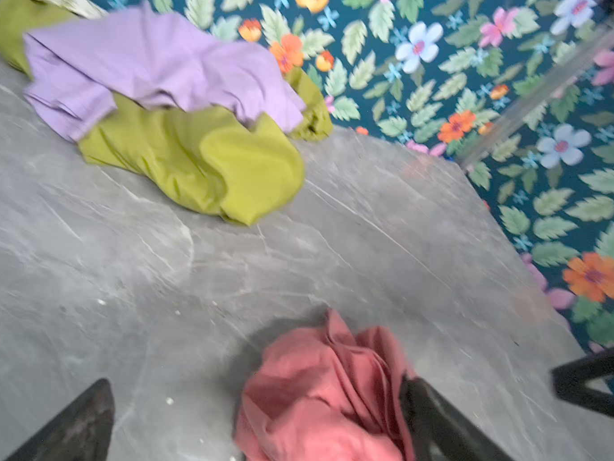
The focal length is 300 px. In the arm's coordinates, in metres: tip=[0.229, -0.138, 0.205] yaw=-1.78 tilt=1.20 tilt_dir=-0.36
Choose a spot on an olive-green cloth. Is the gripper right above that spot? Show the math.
Olive-green cloth: at (227, 170)
Going straight down, the gripper lands at: (163, 459)
Error right in the image ≈ 0.004 m
Error up in the image ≈ 0.221 m
Image right, in the arm's axes = (cos(yaw), sin(yaw)) = (cos(-1.78), sin(-1.78)) = (-0.208, -0.978)
Image up, in the arm's axes = (-sin(yaw), cos(yaw)) = (0.978, -0.208)
Move = error right × image right + error up × image up = 0.004 × (-0.208, -0.978) + 0.221 × (0.978, -0.208) = (0.215, -0.050) m
Target = tip + move = (0.229, -0.138) + (0.215, -0.050) = (0.444, -0.188) m
Length of the move = √(0.215² + (-0.050)²) = 0.221 m
Lined up (within 0.02 m)? 0.221 ≥ 0.02, so no
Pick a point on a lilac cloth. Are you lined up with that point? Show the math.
Lilac cloth: at (138, 52)
Going straight down, the gripper lands at: (163, 459)
Error right in the image ≈ -0.125 m
Error up in the image ≈ 0.380 m
Image right, in the arm's axes = (cos(yaw), sin(yaw)) = (cos(-1.78), sin(-1.78)) = (-0.208, -0.978)
Image up, in the arm's axes = (-sin(yaw), cos(yaw)) = (0.978, -0.208)
Move = error right × image right + error up × image up = -0.125 × (-0.208, -0.978) + 0.380 × (0.978, -0.208) = (0.398, 0.043) m
Target = tip + move = (0.229, -0.138) + (0.398, 0.043) = (0.627, -0.095) m
Length of the move = √(0.398² + 0.043²) = 0.400 m
Lined up (within 0.02 m)? 0.400 ≥ 0.02, so no
